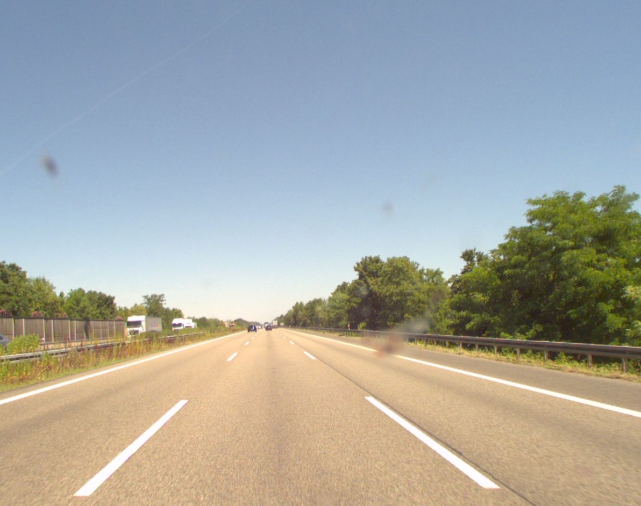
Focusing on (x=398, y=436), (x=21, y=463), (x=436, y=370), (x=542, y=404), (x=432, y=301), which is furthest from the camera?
(x=432, y=301)

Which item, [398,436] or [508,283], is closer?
[398,436]

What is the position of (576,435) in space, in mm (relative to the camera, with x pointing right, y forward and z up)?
(3283, 6987, -2381)

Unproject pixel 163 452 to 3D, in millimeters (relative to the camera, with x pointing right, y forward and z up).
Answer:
(-1913, 5867, -2364)

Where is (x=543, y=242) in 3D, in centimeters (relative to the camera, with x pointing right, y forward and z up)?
(1111, 2835, 33)

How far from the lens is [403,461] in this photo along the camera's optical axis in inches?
222

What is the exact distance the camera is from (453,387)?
12141mm

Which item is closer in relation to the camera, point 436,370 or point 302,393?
point 302,393

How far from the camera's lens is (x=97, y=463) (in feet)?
17.4

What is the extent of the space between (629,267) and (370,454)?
24.6 metres

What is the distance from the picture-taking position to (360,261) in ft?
205

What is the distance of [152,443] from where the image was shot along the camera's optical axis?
6210 millimetres

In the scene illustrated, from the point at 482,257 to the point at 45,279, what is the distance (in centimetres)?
6171

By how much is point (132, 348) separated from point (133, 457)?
22.6m

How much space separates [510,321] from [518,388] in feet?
58.9

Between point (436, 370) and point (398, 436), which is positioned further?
point (436, 370)

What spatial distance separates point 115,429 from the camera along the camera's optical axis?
285 inches

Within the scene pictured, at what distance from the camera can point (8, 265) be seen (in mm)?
62876

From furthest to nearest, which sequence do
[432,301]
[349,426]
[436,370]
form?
[432,301] > [436,370] > [349,426]

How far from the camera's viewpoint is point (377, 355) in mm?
23961

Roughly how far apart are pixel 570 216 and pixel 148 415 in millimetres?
24707

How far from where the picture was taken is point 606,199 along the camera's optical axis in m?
28.3

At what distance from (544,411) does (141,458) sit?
6.58m
